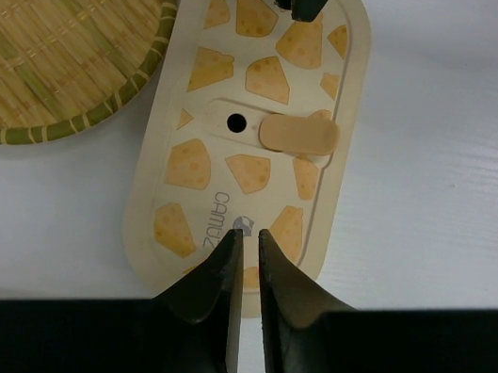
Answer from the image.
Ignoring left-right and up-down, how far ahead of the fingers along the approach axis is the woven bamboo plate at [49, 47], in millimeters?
118
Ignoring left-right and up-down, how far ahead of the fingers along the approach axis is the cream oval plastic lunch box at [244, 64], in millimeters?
87
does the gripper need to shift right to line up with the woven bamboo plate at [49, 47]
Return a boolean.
False
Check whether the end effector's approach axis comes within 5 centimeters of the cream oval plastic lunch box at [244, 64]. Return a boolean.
True
